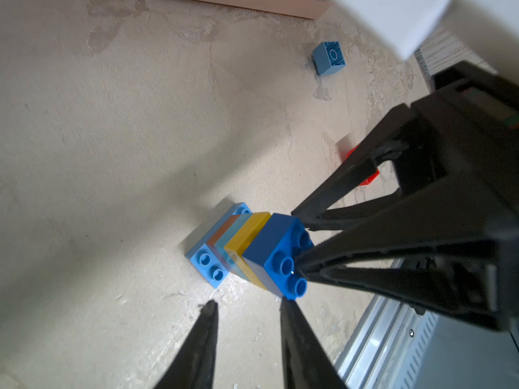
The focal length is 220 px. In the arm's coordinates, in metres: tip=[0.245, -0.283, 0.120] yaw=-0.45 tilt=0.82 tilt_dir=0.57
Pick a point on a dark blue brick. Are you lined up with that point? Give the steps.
Dark blue brick: pixel (275, 251)
Where the gripper would land if it went straight down: (194, 276)
Gap right in the picture ≈ 0.018 m
Gap up in the picture ≈ 0.022 m
Picture right, in the arm's axes = (cos(yaw), sin(yaw)) = (cos(-0.45), sin(-0.45)) = (0.900, -0.435)
Picture up, in the arm's axes = (-sin(yaw), cos(yaw)) = (0.435, 0.900)
Move = gap right × picture right + gap up × picture up = 0.018 × (0.900, -0.435) + 0.022 × (0.435, 0.900) = (0.026, 0.012) m
Goal = tip + move = (0.245, -0.283) + (0.026, 0.012) = (0.271, -0.271) m
Length of the move = √(0.026² + 0.012²) = 0.029 m
Lined up (within 0.02 m)? 0.029 ≥ 0.02, so no
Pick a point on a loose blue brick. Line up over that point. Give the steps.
Loose blue brick: pixel (328, 59)
Where the gripper would land if it went straight down: (194, 276)
Gap right in the picture ≈ 0.149 m
Gap up in the picture ≈ 0.231 m
Picture right, in the arm's axes = (cos(yaw), sin(yaw)) = (cos(-0.45), sin(-0.45)) = (0.900, -0.435)
Picture up, in the arm's axes = (-sin(yaw), cos(yaw)) = (0.435, 0.900)
Move = gap right × picture right + gap up × picture up = 0.149 × (0.900, -0.435) + 0.231 × (0.435, 0.900) = (0.235, 0.143) m
Goal = tip + move = (0.245, -0.283) + (0.235, 0.143) = (0.480, -0.140) m
Length of the move = √(0.235² + 0.143²) = 0.275 m
Lined up before the move (within 0.02 m)? 0.275 ≥ 0.02, so no
